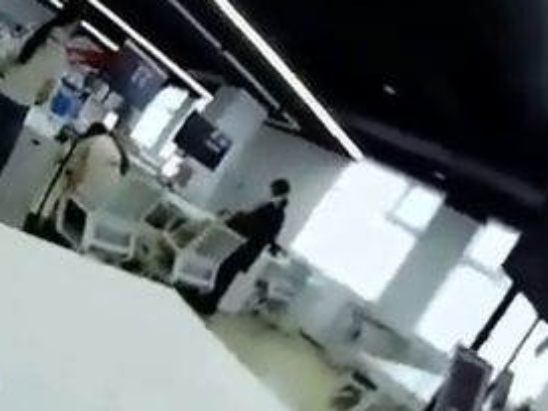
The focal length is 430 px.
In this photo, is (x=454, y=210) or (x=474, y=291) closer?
(x=474, y=291)

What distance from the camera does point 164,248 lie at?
2857 millimetres

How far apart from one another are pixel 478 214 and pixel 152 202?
3616 millimetres

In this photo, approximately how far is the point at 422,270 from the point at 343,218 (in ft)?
4.108

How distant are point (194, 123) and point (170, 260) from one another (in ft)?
3.926

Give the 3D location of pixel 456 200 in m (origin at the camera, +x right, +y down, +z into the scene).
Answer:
(2.109, -0.099, 4.690)

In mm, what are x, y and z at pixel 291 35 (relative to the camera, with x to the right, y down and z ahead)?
(56, -1743, 4165)

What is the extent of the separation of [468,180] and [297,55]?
227.7cm

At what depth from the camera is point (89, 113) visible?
9.895 ft

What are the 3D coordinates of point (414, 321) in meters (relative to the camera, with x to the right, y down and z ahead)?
(1.485, 1.237, 4.262)

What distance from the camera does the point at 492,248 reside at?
4.192 meters

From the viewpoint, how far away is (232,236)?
3040 mm

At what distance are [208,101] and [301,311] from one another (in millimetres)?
3393

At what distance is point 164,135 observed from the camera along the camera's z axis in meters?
6.066

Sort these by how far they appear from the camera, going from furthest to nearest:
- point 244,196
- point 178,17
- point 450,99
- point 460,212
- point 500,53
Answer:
point 244,196
point 178,17
point 460,212
point 450,99
point 500,53

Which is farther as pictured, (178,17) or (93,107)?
(178,17)

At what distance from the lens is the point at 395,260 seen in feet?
15.423

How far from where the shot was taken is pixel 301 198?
576.5 centimetres

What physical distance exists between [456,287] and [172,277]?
2.996m

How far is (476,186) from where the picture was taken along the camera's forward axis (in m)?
4.108

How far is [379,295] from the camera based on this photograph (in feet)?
15.109

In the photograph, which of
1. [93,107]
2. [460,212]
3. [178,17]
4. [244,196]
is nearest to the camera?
[93,107]

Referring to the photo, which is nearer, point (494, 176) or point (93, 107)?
point (93, 107)
